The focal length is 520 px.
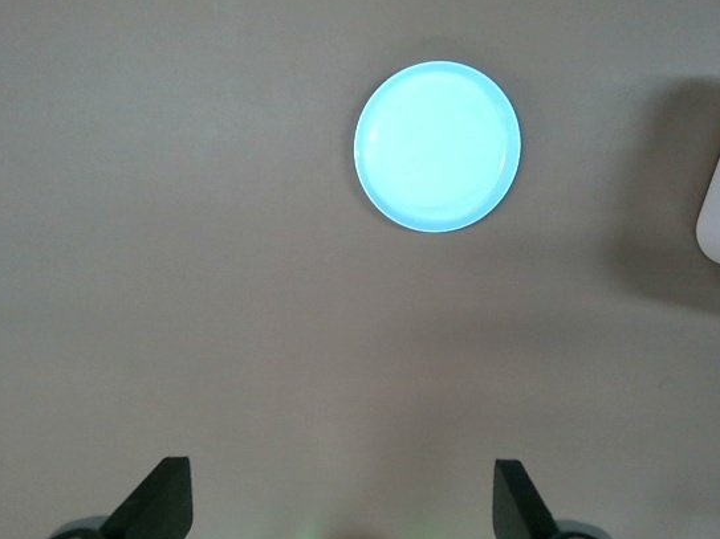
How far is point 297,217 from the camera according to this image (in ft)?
2.037

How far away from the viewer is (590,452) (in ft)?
2.165

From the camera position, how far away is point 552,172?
0.594 metres

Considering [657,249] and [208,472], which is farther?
[208,472]

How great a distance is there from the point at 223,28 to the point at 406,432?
21.03 inches

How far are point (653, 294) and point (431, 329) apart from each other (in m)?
0.274

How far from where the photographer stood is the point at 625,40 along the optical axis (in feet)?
1.848

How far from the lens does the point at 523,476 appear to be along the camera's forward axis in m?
0.134

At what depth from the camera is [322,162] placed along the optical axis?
0.607 m

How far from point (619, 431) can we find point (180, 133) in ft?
2.177

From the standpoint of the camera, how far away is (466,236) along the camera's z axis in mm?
614

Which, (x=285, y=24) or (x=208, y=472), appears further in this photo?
(x=208, y=472)

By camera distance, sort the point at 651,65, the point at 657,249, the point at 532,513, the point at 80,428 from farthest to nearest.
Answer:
the point at 80,428 → the point at 657,249 → the point at 651,65 → the point at 532,513

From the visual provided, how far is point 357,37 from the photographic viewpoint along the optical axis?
0.578 meters

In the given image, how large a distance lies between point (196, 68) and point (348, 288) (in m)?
0.305

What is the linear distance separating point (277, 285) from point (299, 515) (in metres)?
0.331

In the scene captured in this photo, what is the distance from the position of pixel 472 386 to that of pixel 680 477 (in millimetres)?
314

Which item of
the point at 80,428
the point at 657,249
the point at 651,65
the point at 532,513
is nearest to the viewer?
the point at 532,513

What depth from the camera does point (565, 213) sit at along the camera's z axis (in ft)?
1.977

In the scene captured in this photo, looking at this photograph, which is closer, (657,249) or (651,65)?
(651,65)

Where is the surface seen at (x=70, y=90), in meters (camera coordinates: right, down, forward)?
(-0.333, -0.206, 0.607)

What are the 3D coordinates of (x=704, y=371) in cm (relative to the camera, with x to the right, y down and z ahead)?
(43.8, 12.9, 63.0)

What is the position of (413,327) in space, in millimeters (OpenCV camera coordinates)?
(66, 73, 639)
